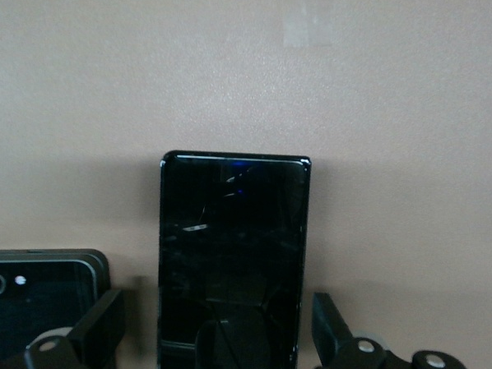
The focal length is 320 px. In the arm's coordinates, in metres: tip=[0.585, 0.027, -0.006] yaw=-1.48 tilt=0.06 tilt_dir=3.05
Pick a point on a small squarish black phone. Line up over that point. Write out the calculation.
Small squarish black phone: pixel (31, 294)
Going straight down, the gripper lands at: (219, 299)
Gap right in the picture ≈ -0.091 m
Gap up in the picture ≈ 0.008 m
Picture right, in the arm's axes = (cos(yaw), sin(yaw)) = (cos(-1.48), sin(-1.48)) = (0.091, -0.996)
Picture up, in the arm's axes = (-sin(yaw), cos(yaw)) = (0.996, 0.091)
Move = gap right × picture right + gap up × picture up = -0.091 × (0.091, -0.996) + 0.008 × (0.996, 0.091) = (0.000, 0.091) m
Target = tip + move = (0.585, 0.027) + (0.000, 0.091) = (0.585, 0.118) m
Length of the move = √(0.000² + 0.091²) = 0.091 m
Lined up before moving (within 0.02 m)? 0.091 ≥ 0.02, so no
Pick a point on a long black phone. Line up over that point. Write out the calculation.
Long black phone: pixel (233, 249)
Going straight down, the gripper lands at: (219, 299)
Gap right in the picture ≈ 0.009 m
Gap up in the picture ≈ 0.030 m
Picture right, in the arm's axes = (cos(yaw), sin(yaw)) = (cos(-1.48), sin(-1.48)) = (0.091, -0.996)
Picture up, in the arm's axes = (-sin(yaw), cos(yaw)) = (0.996, 0.091)
Move = gap right × picture right + gap up × picture up = 0.009 × (0.091, -0.996) + 0.030 × (0.996, 0.091) = (0.031, -0.006) m
Target = tip + move = (0.585, 0.027) + (0.031, -0.006) = (0.616, 0.021) m
Length of the move = √(0.031² + (-0.006)²) = 0.032 m
Lined up before moving (within 0.02 m)? 0.032 ≥ 0.02, so no
